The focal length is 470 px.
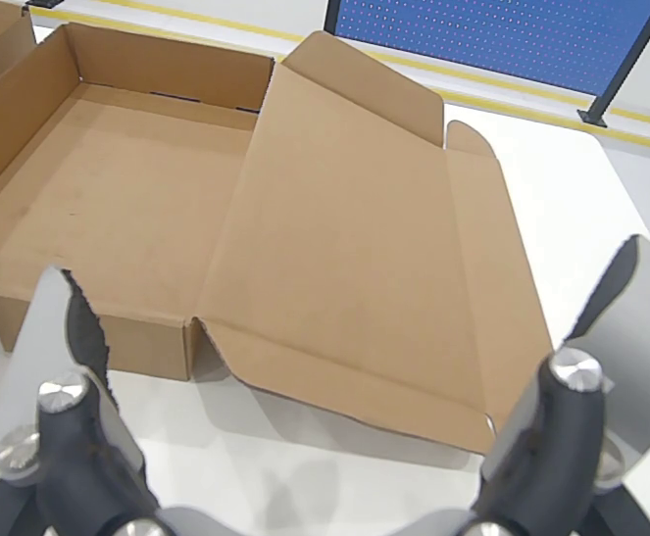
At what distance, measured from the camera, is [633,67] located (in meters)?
2.242

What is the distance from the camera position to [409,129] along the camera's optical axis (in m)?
0.499

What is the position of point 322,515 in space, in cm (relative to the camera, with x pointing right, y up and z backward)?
(-0.1, -13.9, -26.8)

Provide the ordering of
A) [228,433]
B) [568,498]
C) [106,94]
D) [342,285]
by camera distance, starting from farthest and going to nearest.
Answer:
[106,94] → [342,285] → [228,433] → [568,498]

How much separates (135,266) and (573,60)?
8.537ft

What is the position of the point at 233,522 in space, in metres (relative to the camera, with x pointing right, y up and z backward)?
(-0.049, -0.139, -0.258)

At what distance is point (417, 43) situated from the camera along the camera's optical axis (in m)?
2.323

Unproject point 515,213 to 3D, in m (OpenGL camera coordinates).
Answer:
(0.191, 0.055, -0.467)

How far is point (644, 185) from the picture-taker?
2.002 m

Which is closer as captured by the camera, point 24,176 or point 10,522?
point 10,522

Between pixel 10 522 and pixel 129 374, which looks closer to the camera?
pixel 10 522

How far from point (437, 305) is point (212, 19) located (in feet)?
8.175

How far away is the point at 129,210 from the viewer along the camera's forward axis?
385 millimetres

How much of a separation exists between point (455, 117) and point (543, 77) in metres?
2.206

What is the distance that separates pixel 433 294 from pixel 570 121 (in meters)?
2.394

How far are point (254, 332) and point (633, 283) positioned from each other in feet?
0.678

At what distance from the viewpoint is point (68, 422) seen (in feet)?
0.255

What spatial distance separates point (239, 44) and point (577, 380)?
8.180ft

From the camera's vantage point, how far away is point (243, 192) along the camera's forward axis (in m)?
0.327

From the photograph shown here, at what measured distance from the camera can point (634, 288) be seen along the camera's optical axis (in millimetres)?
88

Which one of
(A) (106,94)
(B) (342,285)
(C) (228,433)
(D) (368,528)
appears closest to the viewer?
(D) (368,528)

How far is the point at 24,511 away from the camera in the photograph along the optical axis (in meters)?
0.077

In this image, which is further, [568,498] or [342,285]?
[342,285]
